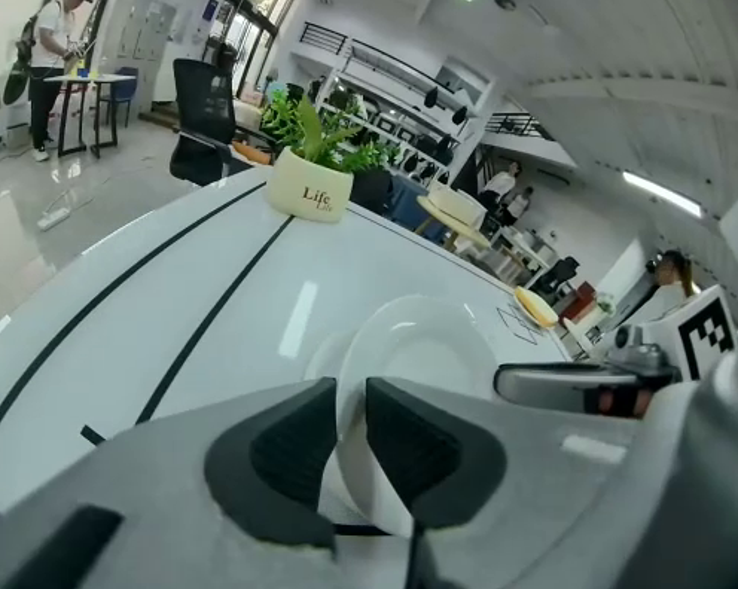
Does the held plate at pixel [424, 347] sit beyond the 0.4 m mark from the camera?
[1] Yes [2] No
[2]
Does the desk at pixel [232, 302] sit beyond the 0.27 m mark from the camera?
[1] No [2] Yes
[1]
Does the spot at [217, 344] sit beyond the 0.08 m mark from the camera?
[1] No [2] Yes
[2]
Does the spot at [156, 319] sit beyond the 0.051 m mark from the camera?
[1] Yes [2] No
[1]
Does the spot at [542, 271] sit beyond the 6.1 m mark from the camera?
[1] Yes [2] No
[2]
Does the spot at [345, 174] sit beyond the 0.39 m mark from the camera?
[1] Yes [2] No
[2]
